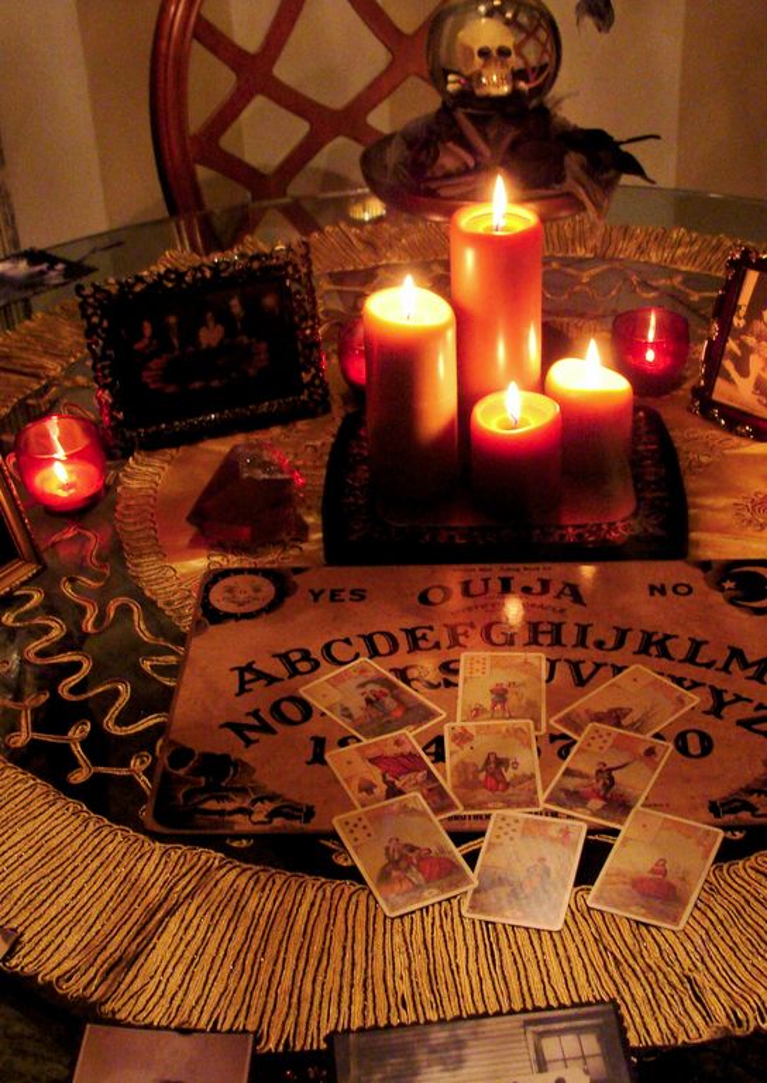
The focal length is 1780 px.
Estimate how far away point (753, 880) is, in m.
1.05
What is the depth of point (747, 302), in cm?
136.9
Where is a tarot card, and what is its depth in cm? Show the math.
Location: (628, 704)
Endpoints: (551, 718), (697, 695)
Size in pixels = √((697 - 551)² + (718 - 695)²) = 148 px
Physical size ≈ 9.5 cm
Distance from the camera = focal length × physical size / size in pixels = 1780 × 9.5 / 148 = 114.3 cm
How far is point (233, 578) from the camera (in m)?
1.27
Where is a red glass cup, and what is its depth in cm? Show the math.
Location: (61, 461)
Endpoints: (35, 420), (86, 505)
Size in pixels = √((86 - 35)² + (505 - 420)²) = 99 px
Physical size ≈ 7.5 cm
Distance from the camera = focal length × physical size / size in pixels = 1780 × 7.5 / 99 = 134.8 cm
